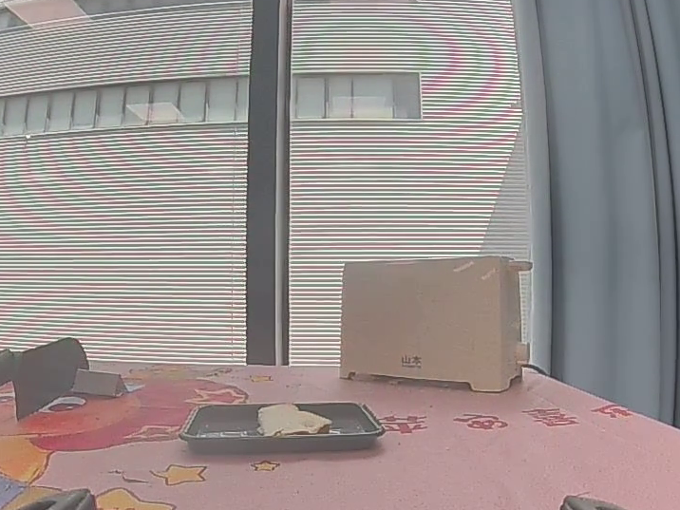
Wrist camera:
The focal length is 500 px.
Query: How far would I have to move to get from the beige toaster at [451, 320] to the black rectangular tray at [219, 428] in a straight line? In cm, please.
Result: About 31.2 cm.
